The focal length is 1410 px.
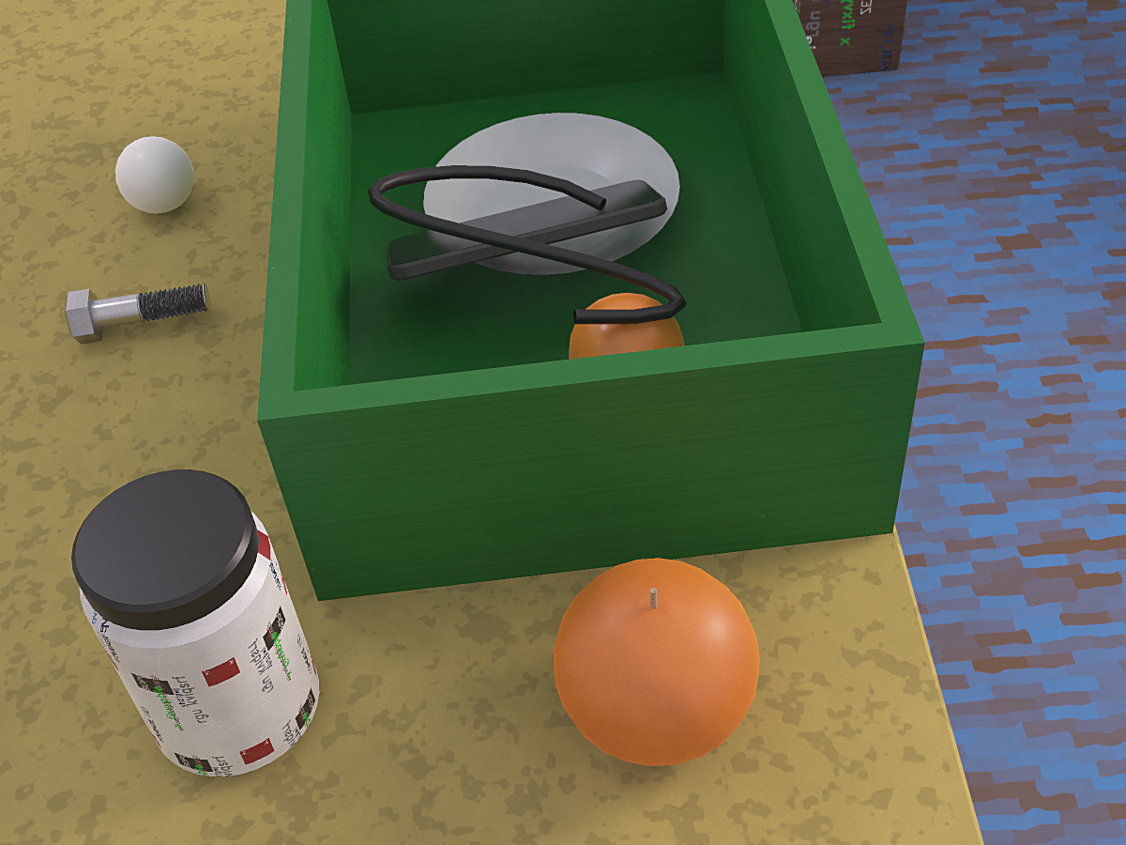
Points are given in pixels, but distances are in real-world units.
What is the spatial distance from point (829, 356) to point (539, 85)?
39.3cm

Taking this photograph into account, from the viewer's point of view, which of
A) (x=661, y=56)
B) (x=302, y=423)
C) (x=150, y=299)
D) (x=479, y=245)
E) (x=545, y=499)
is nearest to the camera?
(x=302, y=423)

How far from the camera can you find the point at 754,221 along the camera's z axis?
0.784m

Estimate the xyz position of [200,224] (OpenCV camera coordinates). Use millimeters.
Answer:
(-210, -115, 819)

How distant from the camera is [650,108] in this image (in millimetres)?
861

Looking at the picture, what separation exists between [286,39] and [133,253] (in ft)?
0.541

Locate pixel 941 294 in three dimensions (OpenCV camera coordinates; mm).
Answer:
(483, -163, 1803)

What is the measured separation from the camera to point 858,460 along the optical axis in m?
0.596

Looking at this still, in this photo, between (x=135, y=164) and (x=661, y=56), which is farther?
(x=661, y=56)

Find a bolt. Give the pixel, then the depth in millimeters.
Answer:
[129,309], 747 millimeters

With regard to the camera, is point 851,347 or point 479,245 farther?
point 479,245

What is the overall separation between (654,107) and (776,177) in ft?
0.476

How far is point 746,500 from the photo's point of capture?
609 millimetres

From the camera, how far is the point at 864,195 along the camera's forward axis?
2.001 ft

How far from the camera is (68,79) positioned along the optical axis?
932mm

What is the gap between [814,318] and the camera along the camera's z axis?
2.260 ft

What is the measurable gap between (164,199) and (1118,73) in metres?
1.708

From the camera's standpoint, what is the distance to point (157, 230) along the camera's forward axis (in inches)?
32.23
